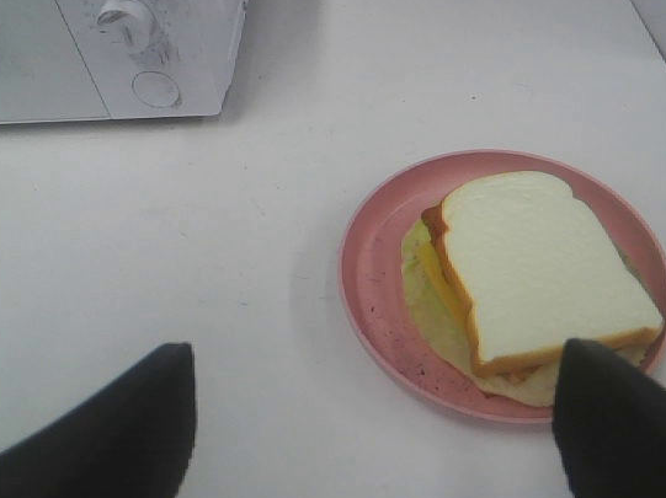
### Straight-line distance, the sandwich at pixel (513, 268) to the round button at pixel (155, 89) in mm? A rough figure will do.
321 mm

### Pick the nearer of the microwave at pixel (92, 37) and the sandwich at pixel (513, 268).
the sandwich

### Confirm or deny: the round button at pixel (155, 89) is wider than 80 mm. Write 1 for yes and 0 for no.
0

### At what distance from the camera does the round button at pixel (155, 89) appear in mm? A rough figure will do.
497 mm

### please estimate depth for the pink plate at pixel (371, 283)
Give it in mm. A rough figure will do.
413 mm

